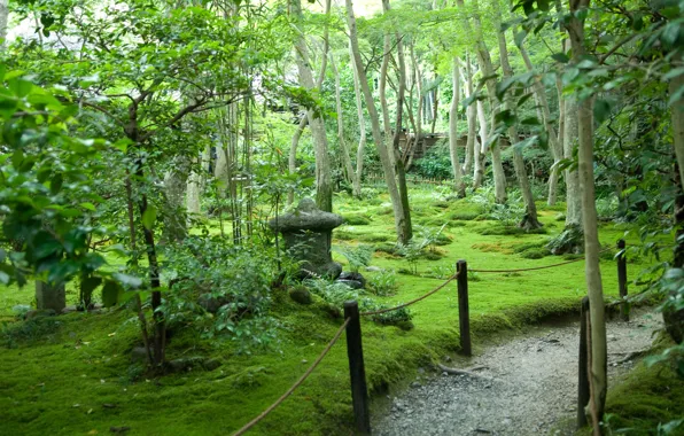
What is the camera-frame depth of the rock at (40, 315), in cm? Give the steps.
Edge pixels: (23, 317), (56, 312)
Physical span across the line of sight ≈ 32.9 cm
Span in pixels = √((56 − 23)² + (317 − 312)²) = 33 px
Focal length ≈ 620 px
Depth = focal length × physical span ÷ span in pixels = 620 × 32.9 ÷ 33 = 618.1 cm
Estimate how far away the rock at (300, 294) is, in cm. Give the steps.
Edge pixels: (289, 295), (311, 295)
Physical span across the line of sight ≈ 21.5 cm
Span in pixels = 311 − 289 = 22 px
Depth = focal length × physical span ÷ span in pixels = 620 × 21.5 ÷ 22 = 605.9 cm
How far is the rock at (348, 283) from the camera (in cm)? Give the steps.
Edge pixels: (336, 282), (363, 283)
Physical span across the line of sight ≈ 35.0 cm
Span in pixels = √((363 − 336)² + (283 − 282)²) = 27 px
Depth = focal length × physical span ÷ span in pixels = 620 × 35.0 ÷ 27 = 803.7 cm
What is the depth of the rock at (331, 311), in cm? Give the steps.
Edge pixels: (322, 304), (342, 317)
Physical span across the line of sight ≈ 22.8 cm
Span in pixels = √((342 − 322)² + (317 − 304)²) = 24 px
Depth = focal length × physical span ÷ span in pixels = 620 × 22.8 ÷ 24 = 589.0 cm
